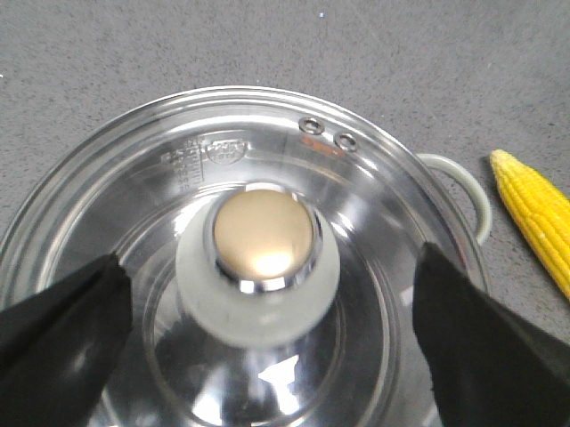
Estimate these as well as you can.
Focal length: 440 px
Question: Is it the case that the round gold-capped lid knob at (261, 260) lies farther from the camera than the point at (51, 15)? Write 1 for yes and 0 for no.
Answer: 0

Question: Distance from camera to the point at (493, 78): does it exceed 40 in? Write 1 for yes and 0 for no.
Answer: 0

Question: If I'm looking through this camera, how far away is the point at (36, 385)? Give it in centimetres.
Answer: 6.9 cm

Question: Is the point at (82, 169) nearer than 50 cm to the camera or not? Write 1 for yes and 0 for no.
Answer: 1

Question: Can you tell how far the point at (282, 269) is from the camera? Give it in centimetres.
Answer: 16.0 cm

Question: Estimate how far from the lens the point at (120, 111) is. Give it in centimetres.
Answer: 41.9 cm

